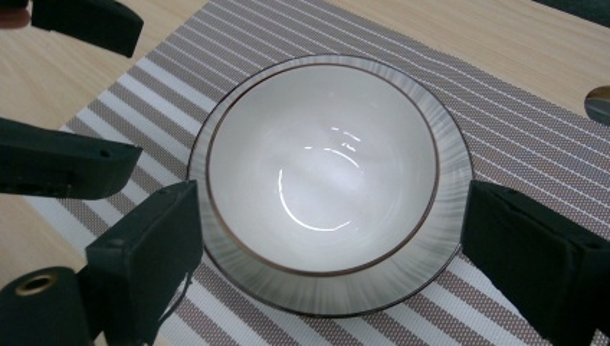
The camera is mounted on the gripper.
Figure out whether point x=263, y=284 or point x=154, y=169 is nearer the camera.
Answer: point x=263, y=284
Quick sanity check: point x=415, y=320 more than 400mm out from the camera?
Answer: No
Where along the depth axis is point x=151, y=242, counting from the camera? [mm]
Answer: 66
